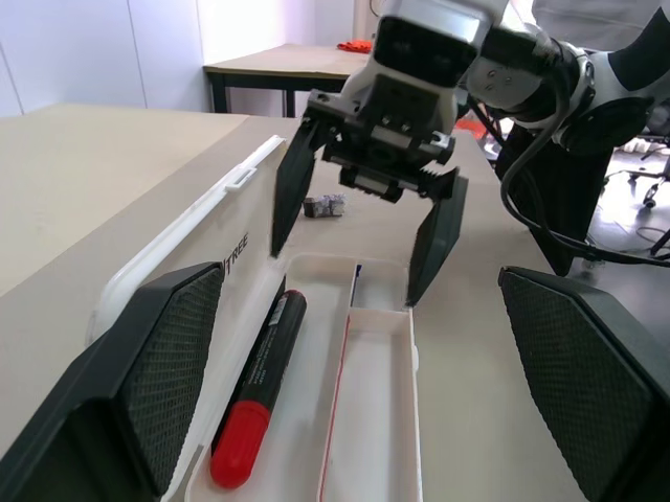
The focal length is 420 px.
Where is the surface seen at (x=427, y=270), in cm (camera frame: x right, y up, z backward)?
(4.6, -0.9, -20.1)

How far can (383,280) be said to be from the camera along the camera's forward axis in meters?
0.296

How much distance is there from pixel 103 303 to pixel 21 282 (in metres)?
0.242

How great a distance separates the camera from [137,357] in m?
0.061

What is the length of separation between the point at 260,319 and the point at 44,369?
11.8 cm

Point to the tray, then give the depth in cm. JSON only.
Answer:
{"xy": [366, 419], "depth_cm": 19.5}

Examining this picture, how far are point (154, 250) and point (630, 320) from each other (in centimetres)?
12.1

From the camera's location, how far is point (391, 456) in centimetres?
17.9

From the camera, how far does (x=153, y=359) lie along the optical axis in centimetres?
6.4

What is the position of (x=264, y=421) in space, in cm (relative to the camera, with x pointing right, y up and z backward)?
(-3.1, -7.7, -18.8)

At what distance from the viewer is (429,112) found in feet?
0.650

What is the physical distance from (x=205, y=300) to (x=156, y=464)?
0.116ft

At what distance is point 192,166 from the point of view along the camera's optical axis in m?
0.527

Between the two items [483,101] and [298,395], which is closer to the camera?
[298,395]

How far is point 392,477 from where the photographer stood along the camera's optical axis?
0.559 ft

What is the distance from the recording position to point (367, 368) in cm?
22.4

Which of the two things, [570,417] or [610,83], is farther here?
[610,83]

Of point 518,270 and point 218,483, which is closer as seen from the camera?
point 518,270
